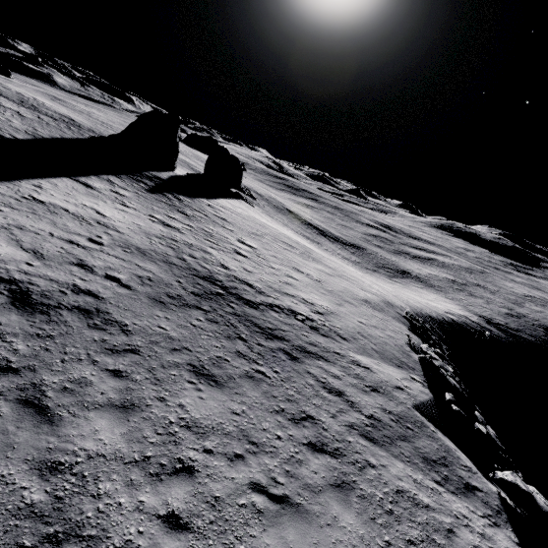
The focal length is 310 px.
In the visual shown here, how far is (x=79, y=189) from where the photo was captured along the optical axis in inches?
820

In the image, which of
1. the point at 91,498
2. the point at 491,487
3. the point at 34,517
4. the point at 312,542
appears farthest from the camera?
the point at 491,487

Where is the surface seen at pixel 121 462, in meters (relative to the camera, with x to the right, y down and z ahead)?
(-3.21, 4.00, 6.80)

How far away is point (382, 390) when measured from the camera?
12825 mm

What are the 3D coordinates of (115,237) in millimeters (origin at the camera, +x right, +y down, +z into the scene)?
(-7933, -1814, 16351)

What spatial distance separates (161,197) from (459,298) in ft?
215

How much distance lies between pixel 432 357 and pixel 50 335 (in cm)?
1905

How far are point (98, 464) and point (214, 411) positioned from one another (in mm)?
2967

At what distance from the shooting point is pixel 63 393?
7763 mm

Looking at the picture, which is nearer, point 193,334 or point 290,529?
point 290,529

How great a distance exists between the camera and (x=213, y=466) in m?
7.40

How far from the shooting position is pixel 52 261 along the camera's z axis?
1248cm

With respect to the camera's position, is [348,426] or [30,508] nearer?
[30,508]

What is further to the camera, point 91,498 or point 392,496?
point 392,496

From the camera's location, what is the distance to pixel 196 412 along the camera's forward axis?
28.2ft

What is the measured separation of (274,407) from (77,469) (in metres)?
5.16

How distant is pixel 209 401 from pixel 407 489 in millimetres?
6144

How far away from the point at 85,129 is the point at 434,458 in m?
44.8

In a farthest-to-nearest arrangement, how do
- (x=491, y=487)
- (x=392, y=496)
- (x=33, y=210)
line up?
(x=33, y=210) → (x=491, y=487) → (x=392, y=496)

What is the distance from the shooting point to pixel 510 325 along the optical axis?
60826mm

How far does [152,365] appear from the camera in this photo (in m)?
9.60

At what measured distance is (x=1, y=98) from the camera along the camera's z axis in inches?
1284

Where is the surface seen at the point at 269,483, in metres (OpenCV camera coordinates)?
(-0.10, 5.02, 7.48)
